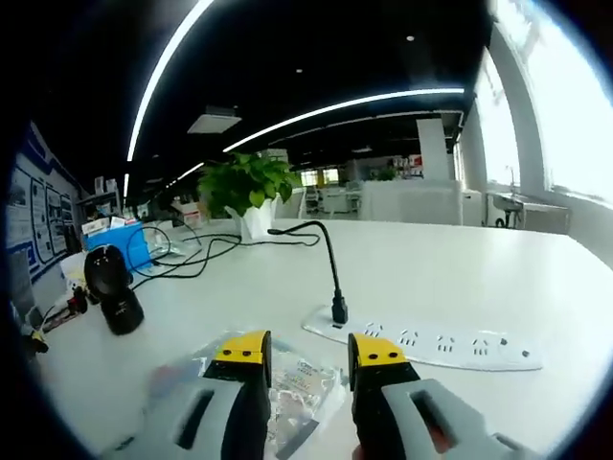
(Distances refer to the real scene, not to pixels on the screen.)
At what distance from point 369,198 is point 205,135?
4.67 metres

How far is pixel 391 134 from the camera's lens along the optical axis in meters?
4.82

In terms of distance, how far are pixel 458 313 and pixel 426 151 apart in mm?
5101

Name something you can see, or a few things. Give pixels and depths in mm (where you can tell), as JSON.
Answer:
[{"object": "white power strip", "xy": [431, 341], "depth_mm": 170}, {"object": "black scanner", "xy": [112, 292]}, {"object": "potted plant", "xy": [247, 187], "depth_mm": 597}, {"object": "white table", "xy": [459, 279], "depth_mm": 275}]

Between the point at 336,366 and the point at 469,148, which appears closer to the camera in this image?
the point at 336,366

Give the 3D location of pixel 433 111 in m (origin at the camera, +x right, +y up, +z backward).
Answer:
(2.607, 2.840, -3.433)

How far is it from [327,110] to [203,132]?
2.68 metres

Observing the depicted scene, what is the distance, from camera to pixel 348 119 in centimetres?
429.2

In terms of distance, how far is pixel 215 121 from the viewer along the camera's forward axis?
3.10 meters

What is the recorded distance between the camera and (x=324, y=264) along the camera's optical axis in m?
0.41

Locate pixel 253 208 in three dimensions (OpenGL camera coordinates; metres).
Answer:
(-0.221, 0.095, -0.659)

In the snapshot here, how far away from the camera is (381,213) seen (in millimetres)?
845

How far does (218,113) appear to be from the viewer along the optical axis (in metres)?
2.89

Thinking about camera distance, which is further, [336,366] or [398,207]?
[398,207]

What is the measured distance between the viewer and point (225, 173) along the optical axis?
1.915ft

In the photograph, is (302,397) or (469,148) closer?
(302,397)

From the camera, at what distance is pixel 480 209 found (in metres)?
1.85

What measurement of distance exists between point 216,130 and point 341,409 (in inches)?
187.31
